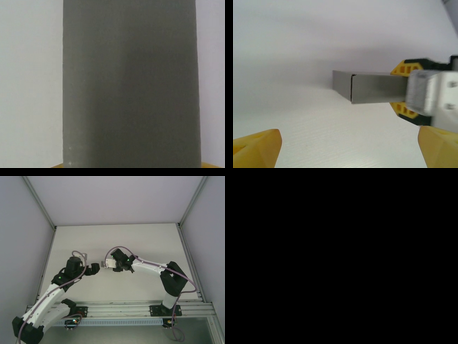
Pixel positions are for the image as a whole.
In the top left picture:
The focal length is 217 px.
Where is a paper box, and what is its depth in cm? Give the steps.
Position in the image: (130, 77)
Opposite edges: (63, 88), (198, 88)
Apparent size = 198 - 63 = 135 px
Actual size: about 3.9 cm
Depth = focal length * actual size / apparent size = 217 * 3.9 / 135 = 6.3 cm
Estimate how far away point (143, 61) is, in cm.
6.3
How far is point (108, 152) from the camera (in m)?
0.059
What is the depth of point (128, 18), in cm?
6.3
